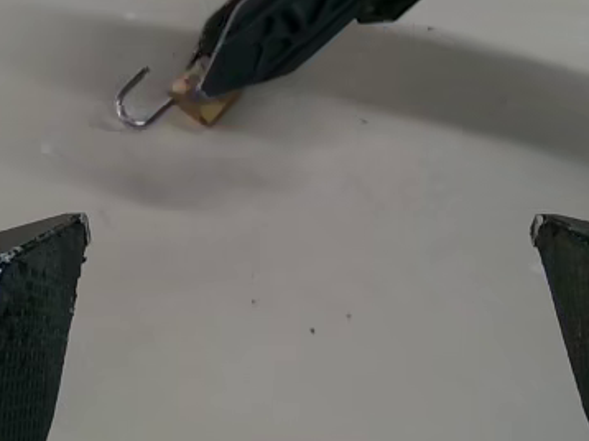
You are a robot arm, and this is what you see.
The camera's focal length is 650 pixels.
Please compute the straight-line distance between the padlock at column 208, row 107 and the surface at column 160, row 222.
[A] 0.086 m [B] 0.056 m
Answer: B
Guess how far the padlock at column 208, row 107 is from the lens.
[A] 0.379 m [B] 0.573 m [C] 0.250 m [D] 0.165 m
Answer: C
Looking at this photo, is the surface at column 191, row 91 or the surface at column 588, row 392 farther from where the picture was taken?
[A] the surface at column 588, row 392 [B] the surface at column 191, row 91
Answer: B
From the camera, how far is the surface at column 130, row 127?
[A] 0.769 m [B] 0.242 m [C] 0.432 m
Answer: B
